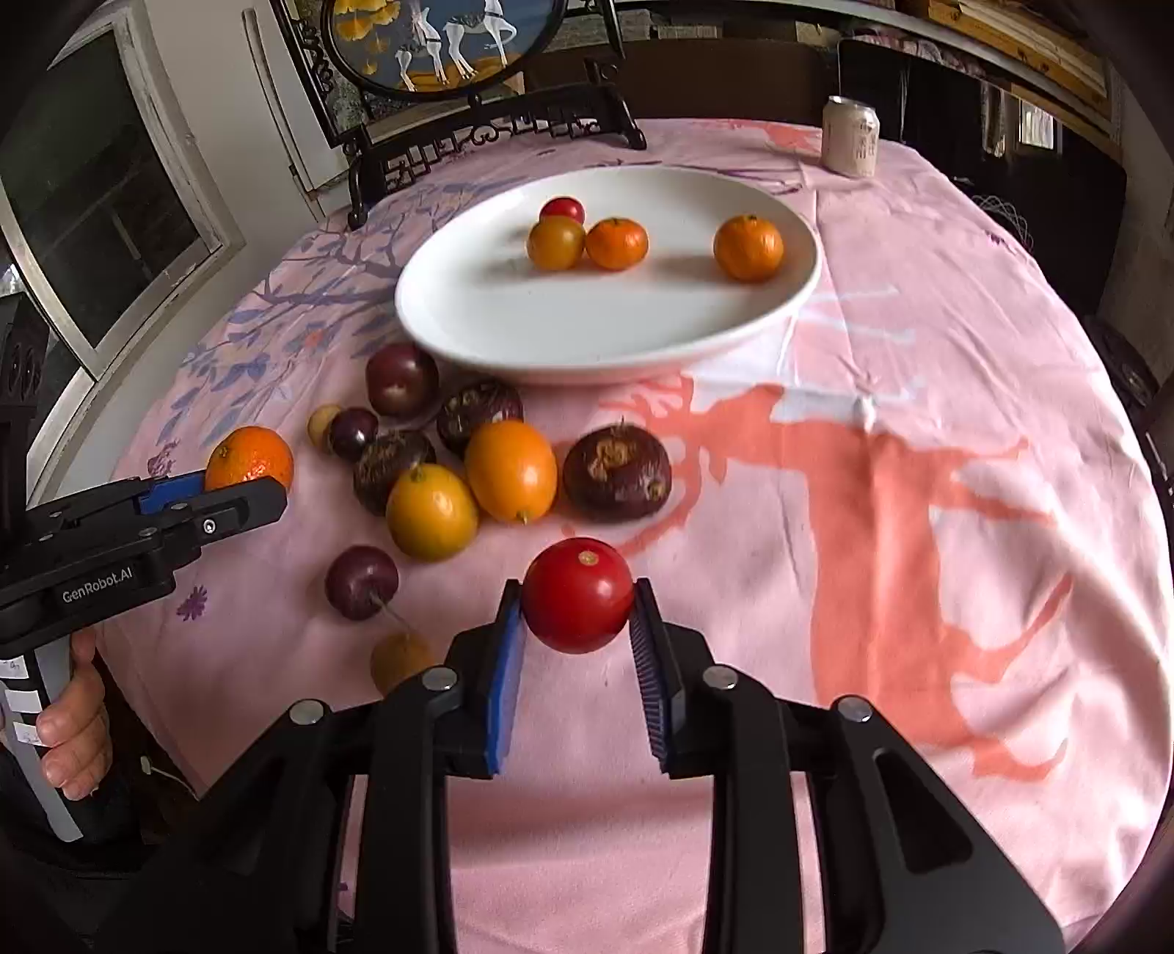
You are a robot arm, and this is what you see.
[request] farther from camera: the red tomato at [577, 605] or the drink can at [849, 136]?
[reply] The drink can, I'd say.
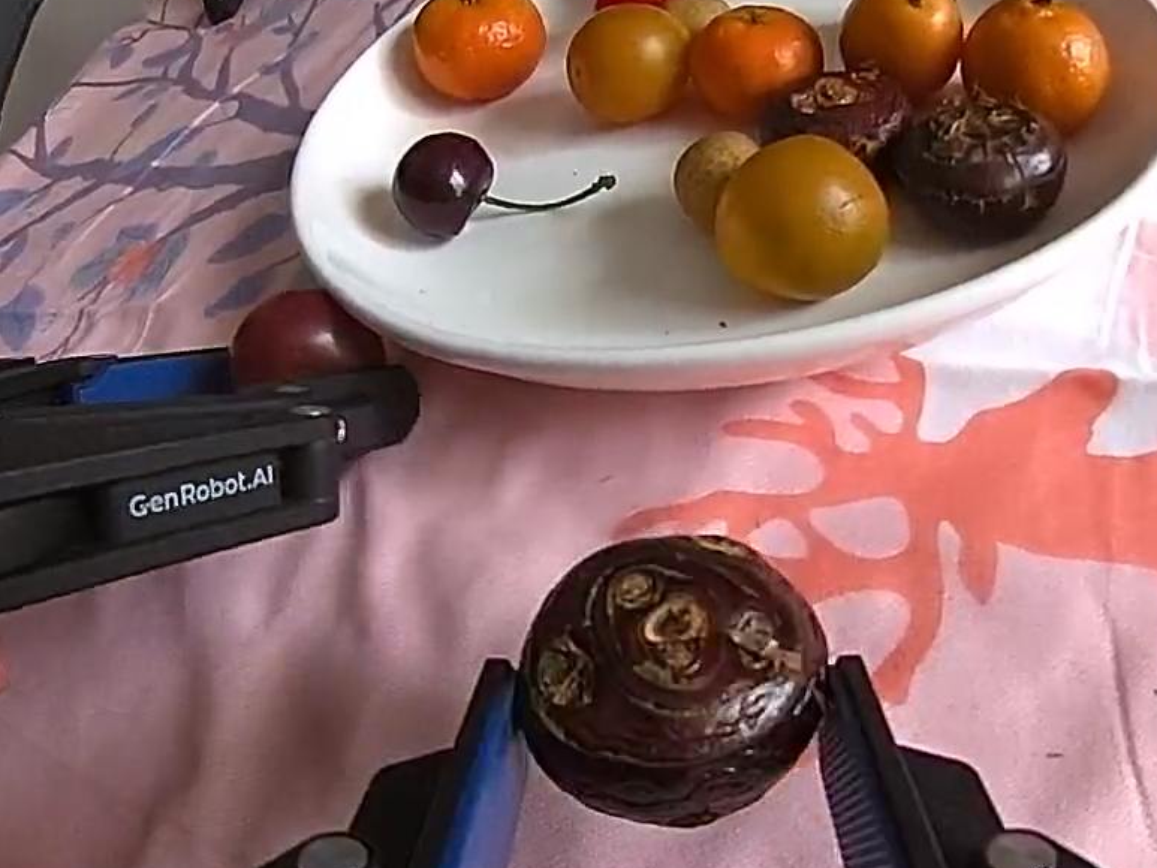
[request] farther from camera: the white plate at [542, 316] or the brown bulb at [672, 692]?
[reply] The white plate, I'd say.
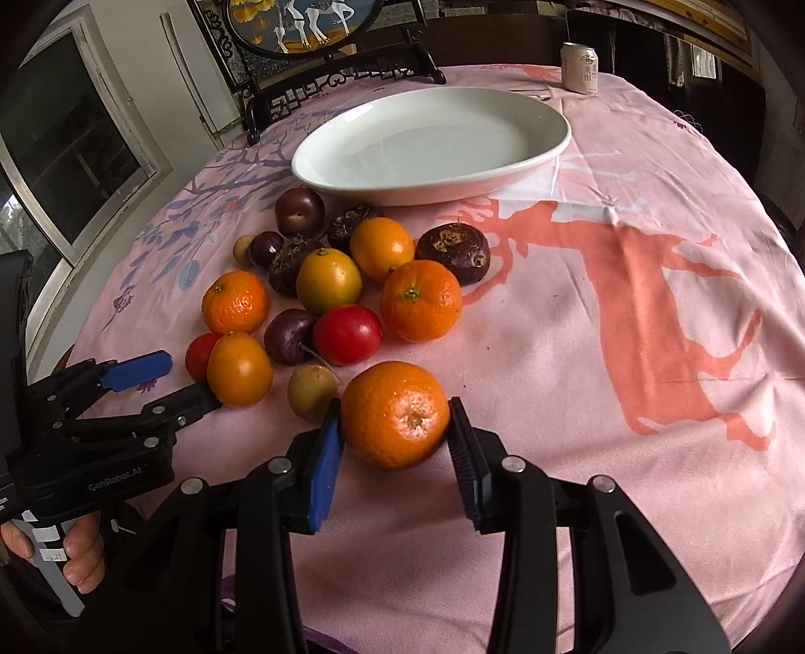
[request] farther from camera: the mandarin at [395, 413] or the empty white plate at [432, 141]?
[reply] The empty white plate, I'd say.
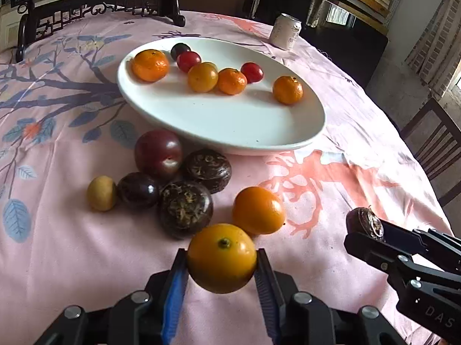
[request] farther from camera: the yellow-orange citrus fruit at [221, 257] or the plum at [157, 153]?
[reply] The plum, I'd say.
